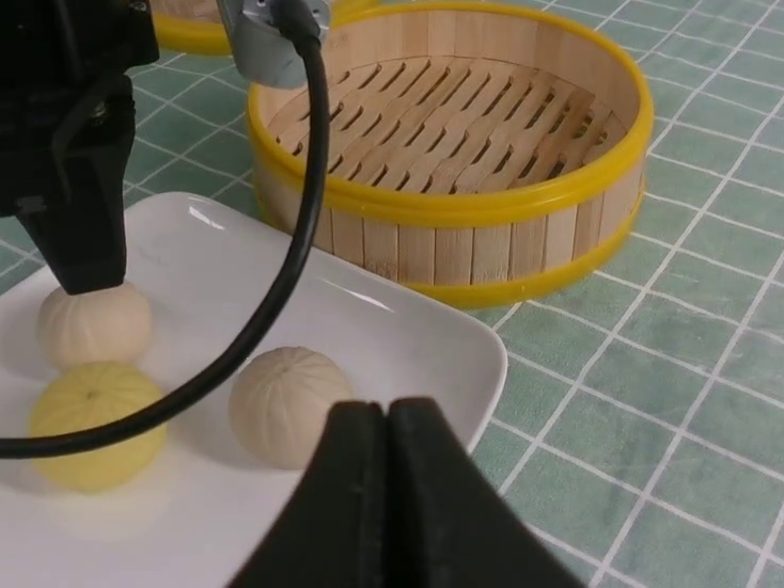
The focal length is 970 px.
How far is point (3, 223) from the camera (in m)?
0.58
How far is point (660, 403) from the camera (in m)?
0.45
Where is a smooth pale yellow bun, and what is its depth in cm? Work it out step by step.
Position in the image: (293, 383)
Edges: (251, 452), (318, 352)
Span in pixels = sqrt((318 - 251)^2 + (452 - 352)^2) = 120 px
Actual span: about 4.9 cm
Depth = focal length * actual span / span in pixels = 970 * 4.9 / 120 = 39.6 cm
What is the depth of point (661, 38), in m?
0.73
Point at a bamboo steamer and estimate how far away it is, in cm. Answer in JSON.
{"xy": [487, 98], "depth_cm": 61.6}
